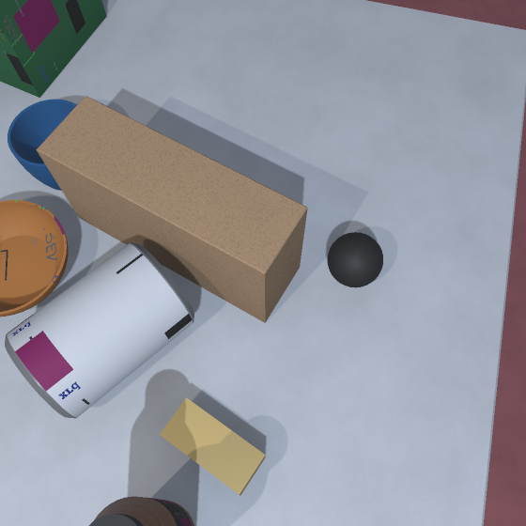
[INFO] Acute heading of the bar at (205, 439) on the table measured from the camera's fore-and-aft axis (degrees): 55 deg
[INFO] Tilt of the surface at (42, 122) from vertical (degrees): 6 deg
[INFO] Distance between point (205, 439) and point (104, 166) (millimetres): 196 mm
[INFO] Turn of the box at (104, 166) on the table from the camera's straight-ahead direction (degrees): 59 deg
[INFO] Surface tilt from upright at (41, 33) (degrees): 0 deg
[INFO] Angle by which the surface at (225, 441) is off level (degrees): 0 deg
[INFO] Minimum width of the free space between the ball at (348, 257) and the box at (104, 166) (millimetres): 21 mm
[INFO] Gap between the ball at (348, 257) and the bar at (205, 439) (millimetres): 136 mm
